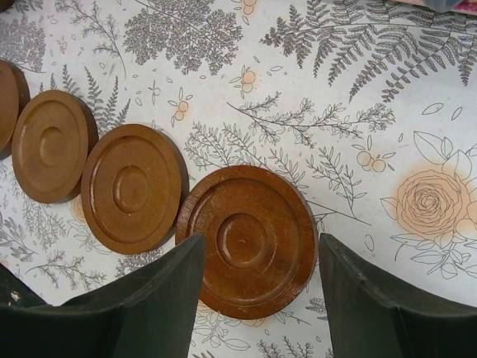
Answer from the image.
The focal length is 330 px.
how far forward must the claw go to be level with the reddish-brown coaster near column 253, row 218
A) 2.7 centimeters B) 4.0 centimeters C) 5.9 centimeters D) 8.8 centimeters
C
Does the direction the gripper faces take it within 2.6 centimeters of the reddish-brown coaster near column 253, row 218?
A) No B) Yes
A
